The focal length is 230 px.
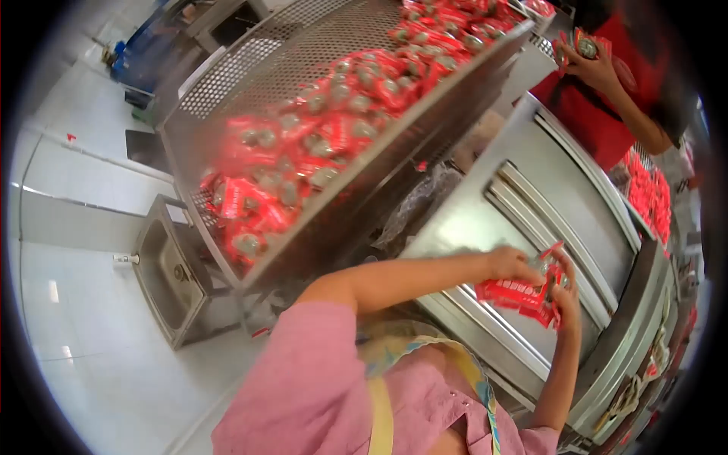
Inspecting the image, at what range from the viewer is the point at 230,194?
442 mm

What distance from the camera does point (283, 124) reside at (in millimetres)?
468

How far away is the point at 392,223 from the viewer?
4.135 feet

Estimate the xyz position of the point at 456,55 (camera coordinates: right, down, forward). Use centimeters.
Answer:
(22.0, -40.1, 42.9)

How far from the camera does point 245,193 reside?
460 mm

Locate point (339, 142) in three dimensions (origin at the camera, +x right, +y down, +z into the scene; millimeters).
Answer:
(-51, -158, 448)

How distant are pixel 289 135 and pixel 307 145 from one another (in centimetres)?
4.6

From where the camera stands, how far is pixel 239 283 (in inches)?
14.77

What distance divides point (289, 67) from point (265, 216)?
536 mm

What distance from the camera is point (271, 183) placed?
0.451 m

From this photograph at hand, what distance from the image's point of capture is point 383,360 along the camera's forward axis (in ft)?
0.798

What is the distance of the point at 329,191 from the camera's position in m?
0.380

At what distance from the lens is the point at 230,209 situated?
440 mm

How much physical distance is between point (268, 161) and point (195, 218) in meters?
0.210

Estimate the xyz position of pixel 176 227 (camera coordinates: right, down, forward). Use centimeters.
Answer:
(-76.1, 2.3, 71.1)
